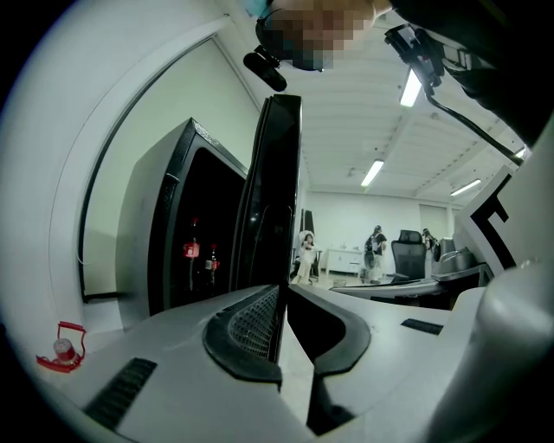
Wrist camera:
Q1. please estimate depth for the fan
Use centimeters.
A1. fan not visible

Q2. camera to the door distance pls
Use centimeters.
A2. 11.0

Q3. Can you see the fridge? (yes/no)
A3. yes

